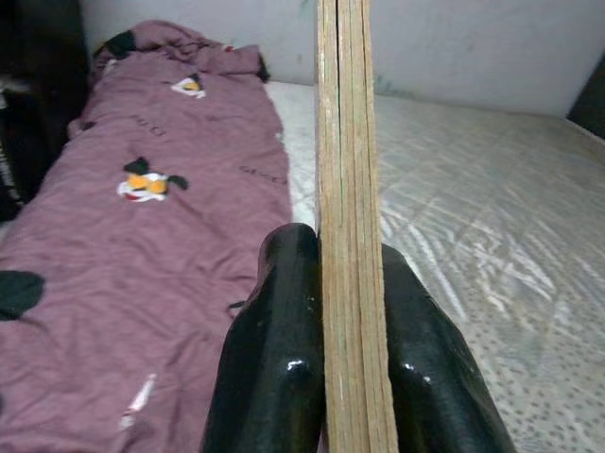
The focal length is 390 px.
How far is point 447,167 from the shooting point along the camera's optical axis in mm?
1003

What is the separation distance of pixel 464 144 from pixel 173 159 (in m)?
0.863

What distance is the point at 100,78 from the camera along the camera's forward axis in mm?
1126

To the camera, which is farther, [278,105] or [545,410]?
[278,105]

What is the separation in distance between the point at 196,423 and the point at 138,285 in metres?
0.223

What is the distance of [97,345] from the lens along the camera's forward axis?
421 millimetres

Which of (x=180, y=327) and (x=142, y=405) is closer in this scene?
(x=142, y=405)

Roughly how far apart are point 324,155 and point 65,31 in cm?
128.1

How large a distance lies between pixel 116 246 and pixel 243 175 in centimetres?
28.8

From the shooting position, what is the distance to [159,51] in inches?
44.72

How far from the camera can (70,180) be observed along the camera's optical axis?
660mm

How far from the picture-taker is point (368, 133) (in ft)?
0.228

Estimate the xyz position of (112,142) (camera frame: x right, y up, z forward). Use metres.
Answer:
(-0.392, 0.172, 0.772)

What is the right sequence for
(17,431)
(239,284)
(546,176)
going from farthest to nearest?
1. (546,176)
2. (239,284)
3. (17,431)

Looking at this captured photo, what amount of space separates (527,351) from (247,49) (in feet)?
3.602

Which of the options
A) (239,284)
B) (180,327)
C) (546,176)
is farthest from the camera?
(546,176)

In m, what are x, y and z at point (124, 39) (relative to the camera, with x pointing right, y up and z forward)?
(-0.540, 0.561, 1.125)

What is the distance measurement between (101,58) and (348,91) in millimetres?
1311

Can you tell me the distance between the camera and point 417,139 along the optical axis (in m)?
1.131

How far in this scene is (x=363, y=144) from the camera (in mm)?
69

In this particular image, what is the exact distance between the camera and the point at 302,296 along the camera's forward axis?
0.220 ft

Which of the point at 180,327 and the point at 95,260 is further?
the point at 95,260

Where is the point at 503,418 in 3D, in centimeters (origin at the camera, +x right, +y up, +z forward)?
(23.6, -22.8, 45.3)
